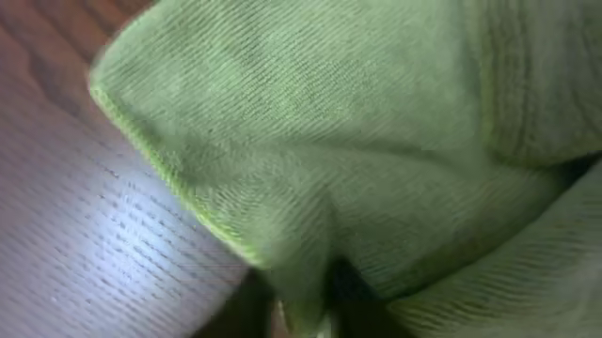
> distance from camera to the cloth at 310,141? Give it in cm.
Close to 11.1 centimetres.
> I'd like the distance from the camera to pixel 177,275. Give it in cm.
Somewhere near 12.8 centimetres.
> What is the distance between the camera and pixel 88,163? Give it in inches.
Somewhere near 4.9 inches.
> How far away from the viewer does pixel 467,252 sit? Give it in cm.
It's 10.9 centimetres away.
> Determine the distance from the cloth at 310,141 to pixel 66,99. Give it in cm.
Around 10.1 centimetres.
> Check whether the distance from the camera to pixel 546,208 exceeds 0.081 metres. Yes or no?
yes
